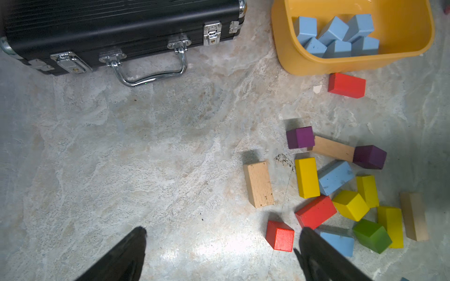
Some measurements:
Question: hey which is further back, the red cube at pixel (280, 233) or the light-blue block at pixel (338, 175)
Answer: The light-blue block

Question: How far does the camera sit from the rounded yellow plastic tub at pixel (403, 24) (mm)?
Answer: 284 mm

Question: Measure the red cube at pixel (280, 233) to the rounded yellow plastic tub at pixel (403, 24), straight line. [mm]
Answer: 409 mm

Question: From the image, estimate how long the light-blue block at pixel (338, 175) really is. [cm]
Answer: 6.4 cm

